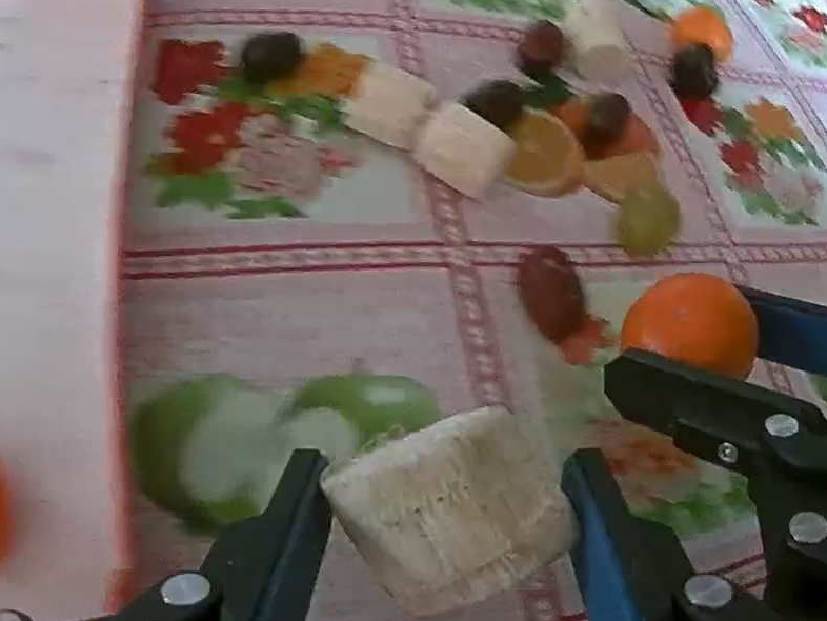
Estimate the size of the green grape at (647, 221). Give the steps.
Physical size ~ 2.4 cm
Opposite edges: (623, 197), (670, 244)
Size in pixels = sqrt((670 - 623)**2 + (244 - 197)**2) = 66 px
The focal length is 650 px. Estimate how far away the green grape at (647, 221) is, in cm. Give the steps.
Distance = focal length * physical size / size in pixels = 650 * 2.4 / 66 = 23.6 cm
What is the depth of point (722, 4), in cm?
37.0
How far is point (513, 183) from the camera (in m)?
0.235
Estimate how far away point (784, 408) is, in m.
0.117
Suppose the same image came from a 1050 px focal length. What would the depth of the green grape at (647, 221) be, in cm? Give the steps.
Distance = focal length * physical size / size in pixels = 1050 * 2.4 / 66 = 38.2 cm
